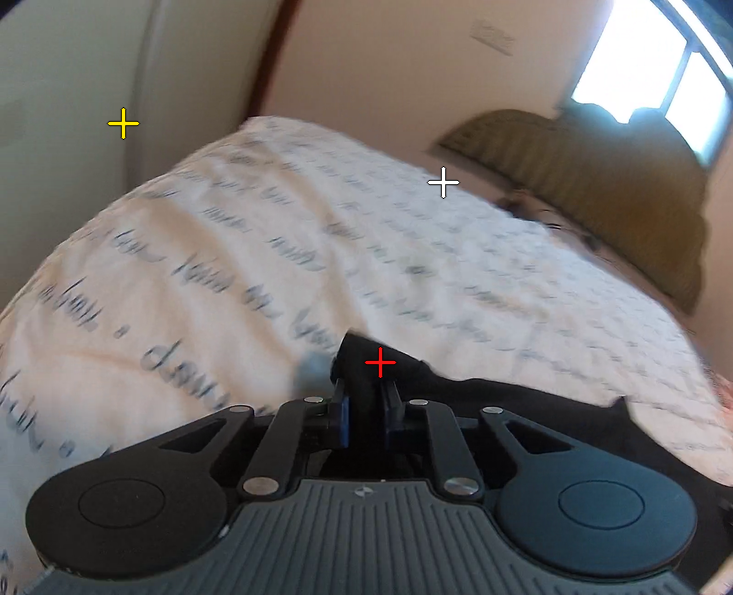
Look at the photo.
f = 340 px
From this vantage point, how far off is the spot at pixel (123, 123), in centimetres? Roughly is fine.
49

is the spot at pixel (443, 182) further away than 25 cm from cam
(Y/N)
Y

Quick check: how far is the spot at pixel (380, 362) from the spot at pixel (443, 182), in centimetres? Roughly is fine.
54

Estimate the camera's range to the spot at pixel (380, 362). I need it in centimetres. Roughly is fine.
16

